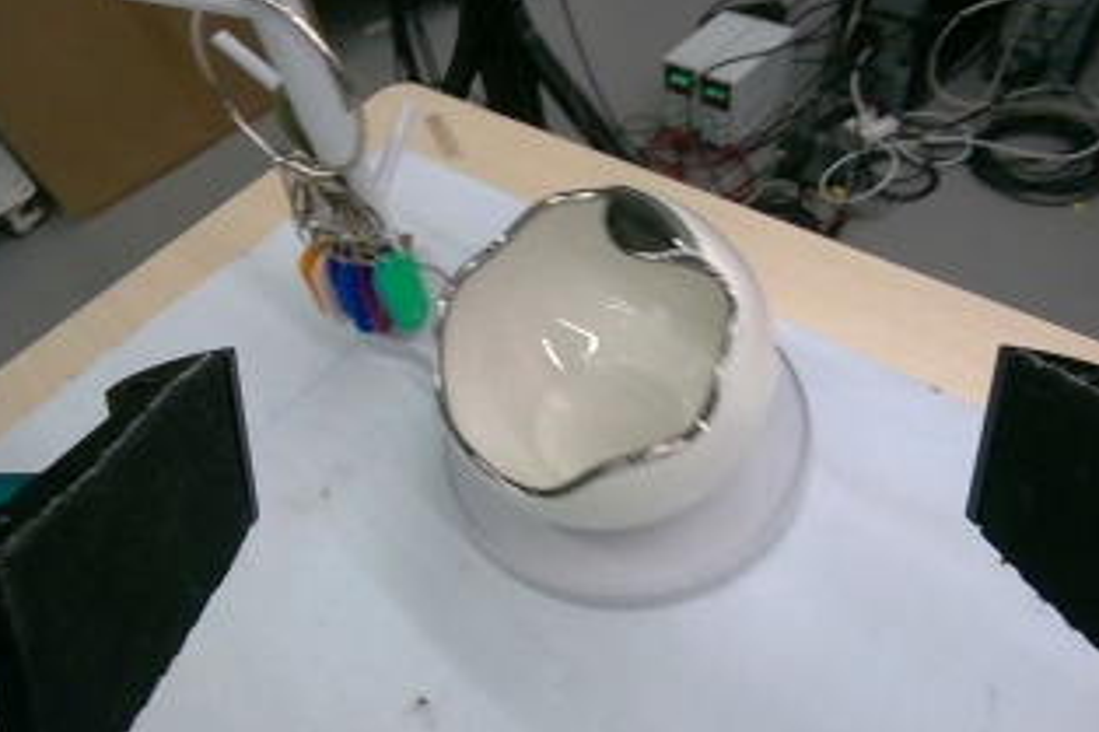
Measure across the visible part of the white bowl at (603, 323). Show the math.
Physical span: about 13.0 cm
Edges: (439, 357), (771, 357)
Span in the image = 771 - 439 = 332 px
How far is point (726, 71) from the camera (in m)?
1.385
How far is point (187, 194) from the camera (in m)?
1.712
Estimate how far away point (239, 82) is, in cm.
178.3
